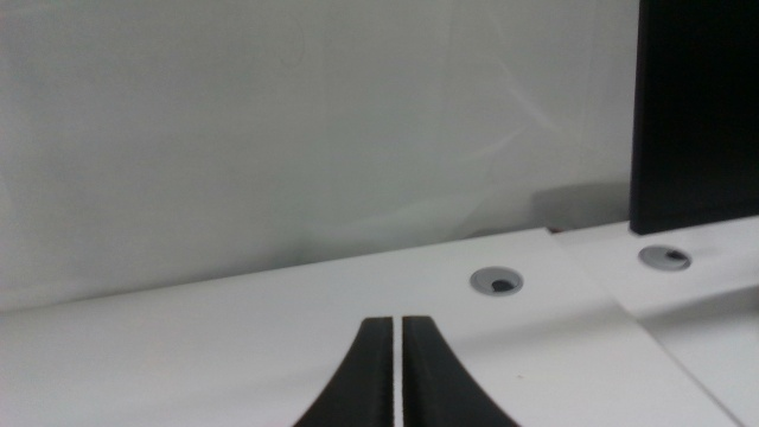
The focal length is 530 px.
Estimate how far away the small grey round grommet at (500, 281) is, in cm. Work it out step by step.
True size ≈ 5.6 cm
Opposite edges: (470, 281), (522, 281)
Apparent size = 522 - 470 = 52 px
Distance from the camera = focal length × true size / apparent size = 530 × 5.6 / 52 = 57.1 cm
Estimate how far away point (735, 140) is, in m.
0.46
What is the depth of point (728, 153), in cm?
46.5
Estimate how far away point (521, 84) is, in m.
0.66
